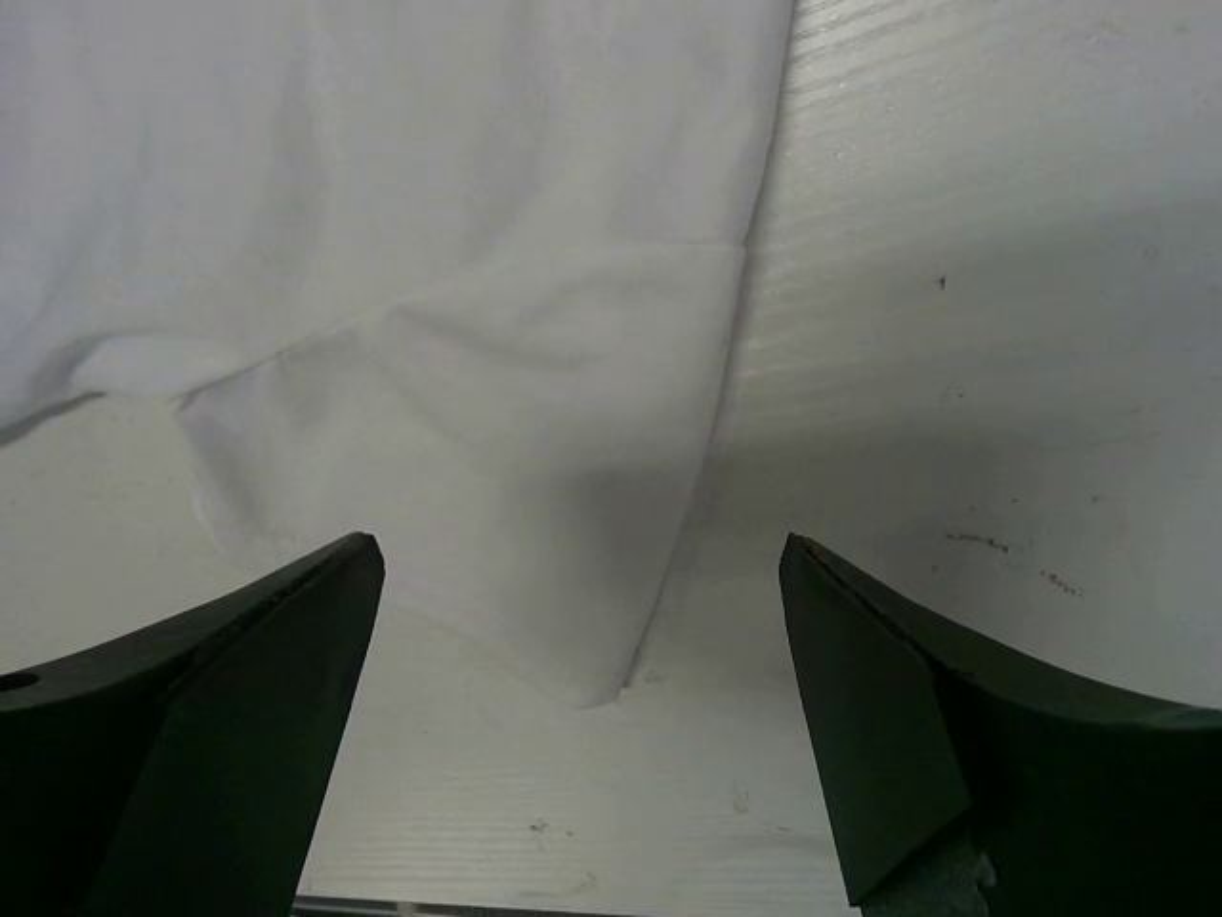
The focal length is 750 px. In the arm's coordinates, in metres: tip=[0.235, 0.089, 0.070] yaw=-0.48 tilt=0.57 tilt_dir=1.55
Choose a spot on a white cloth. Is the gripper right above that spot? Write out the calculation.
White cloth: pixel (417, 247)
Going straight down, the gripper lands at: (650, 452)
Error right in the image ≈ -0.065 m
Error up in the image ≈ 0.052 m
Image right, in the arm's axes = (cos(yaw), sin(yaw)) = (cos(-0.48), sin(-0.48)) = (0.887, -0.462)
Image up, in the arm's axes = (-sin(yaw), cos(yaw)) = (0.462, 0.887)
Move = error right × image right + error up × image up = -0.065 × (0.887, -0.462) + 0.052 × (0.462, 0.887) = (-0.034, 0.076) m
Goal = tip + move = (0.235, 0.089) + (-0.034, 0.076) = (0.201, 0.165) m
Length of the move = √((-0.034)² + 0.076²) = 0.083 m
Lined up (within 0.02 m)? 0.083 ≥ 0.02, so no
